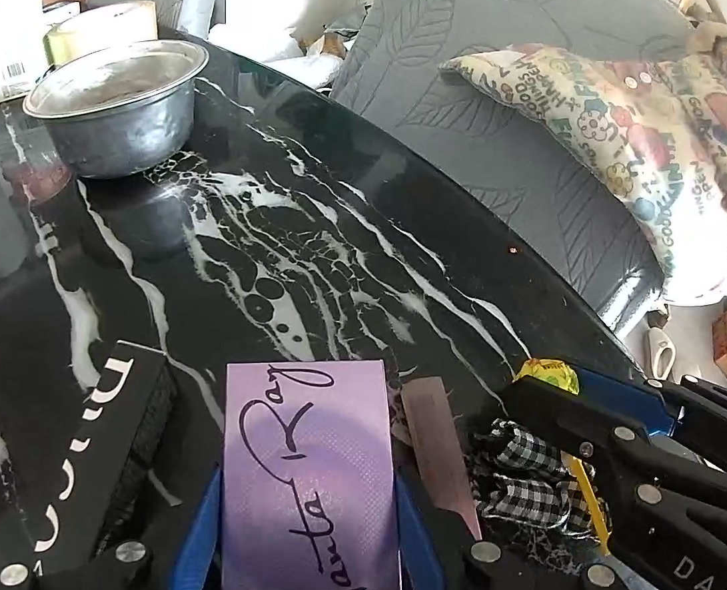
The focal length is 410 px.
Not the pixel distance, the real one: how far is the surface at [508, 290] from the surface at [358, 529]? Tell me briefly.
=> Around 13.6 cm, point to point.
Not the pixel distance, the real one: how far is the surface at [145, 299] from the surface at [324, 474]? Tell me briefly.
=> Around 10.0 cm, point to point.
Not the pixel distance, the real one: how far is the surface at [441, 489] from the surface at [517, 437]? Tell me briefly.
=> Around 3.1 cm, point to point.
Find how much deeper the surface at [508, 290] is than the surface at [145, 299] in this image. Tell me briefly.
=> Around 4.6 cm deeper.
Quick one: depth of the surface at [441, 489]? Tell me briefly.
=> Around 11.7 cm.
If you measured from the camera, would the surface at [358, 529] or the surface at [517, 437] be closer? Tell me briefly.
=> Closer: the surface at [358, 529]
